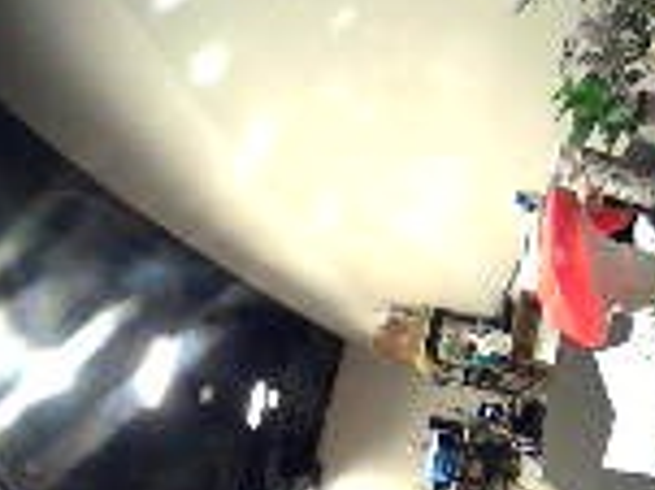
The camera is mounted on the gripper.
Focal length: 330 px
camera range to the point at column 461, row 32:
72 cm
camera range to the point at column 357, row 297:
297 cm
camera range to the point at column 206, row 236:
295 cm
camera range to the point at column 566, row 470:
48 cm
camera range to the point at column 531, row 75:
71 cm
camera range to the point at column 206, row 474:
333 cm
